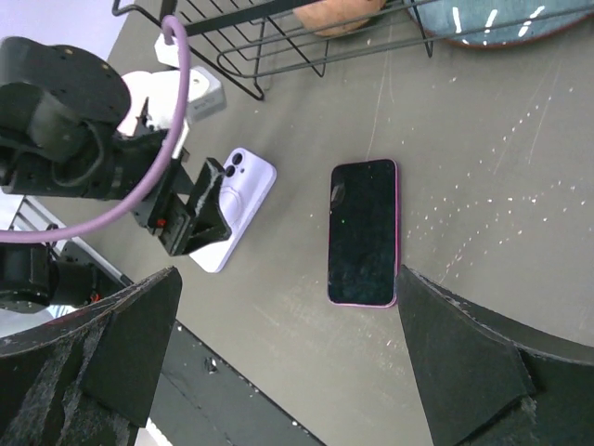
depth to the phone at (364,253): 353 millimeters
the phone at (364,253) width, estimated: 69 millimeters
the phone at (364,253) estimated length: 144 millimeters
